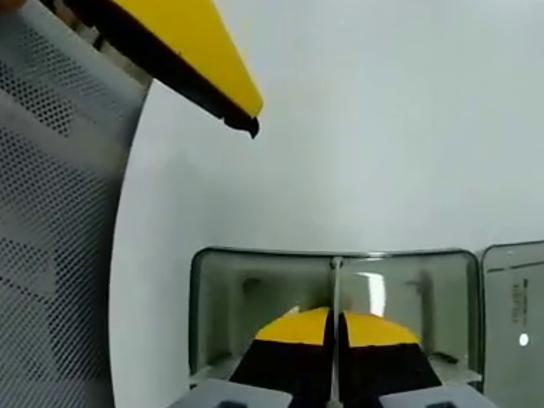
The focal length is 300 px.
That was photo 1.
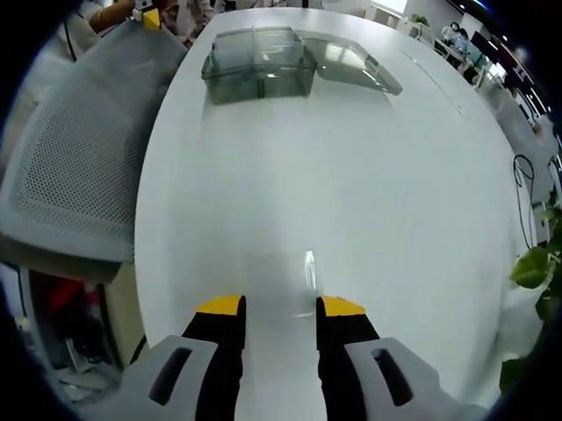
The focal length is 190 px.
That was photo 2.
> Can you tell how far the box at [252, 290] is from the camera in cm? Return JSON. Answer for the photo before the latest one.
{"estimate_cm": 15.3}
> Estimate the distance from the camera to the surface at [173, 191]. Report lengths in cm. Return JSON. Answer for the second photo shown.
{"estimate_cm": 14.2}
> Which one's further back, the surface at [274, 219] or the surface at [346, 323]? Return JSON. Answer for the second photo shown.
{"estimate": "surface at [274, 219]"}
